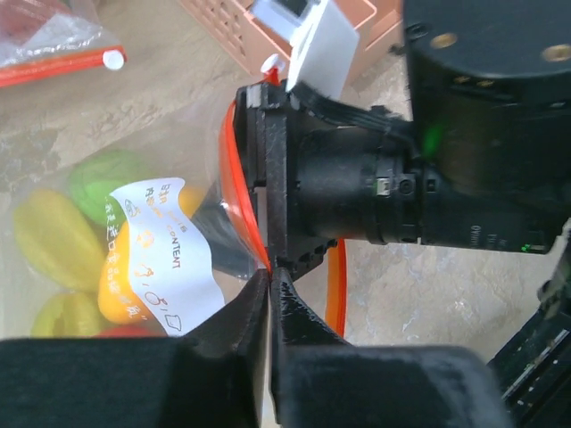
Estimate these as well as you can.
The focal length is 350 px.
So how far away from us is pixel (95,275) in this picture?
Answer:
roughly 10.6 in
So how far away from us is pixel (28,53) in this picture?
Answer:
roughly 10.4 in
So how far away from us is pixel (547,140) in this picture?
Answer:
roughly 3.3 in
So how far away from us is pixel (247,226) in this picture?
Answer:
roughly 5.9 in
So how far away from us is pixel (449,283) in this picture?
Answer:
roughly 12.5 in
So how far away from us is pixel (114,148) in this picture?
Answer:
roughly 13.2 in
